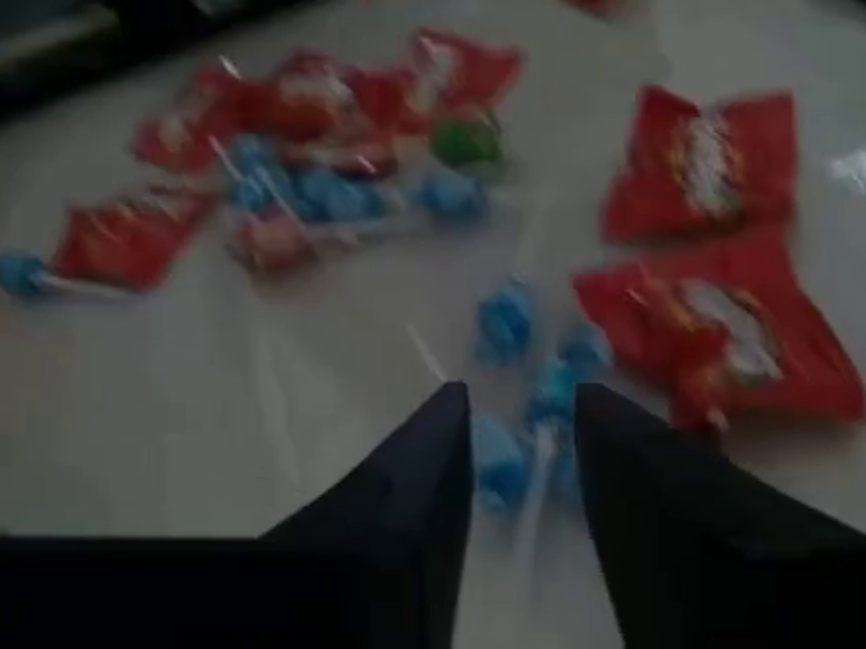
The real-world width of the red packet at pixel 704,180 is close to 7 cm.
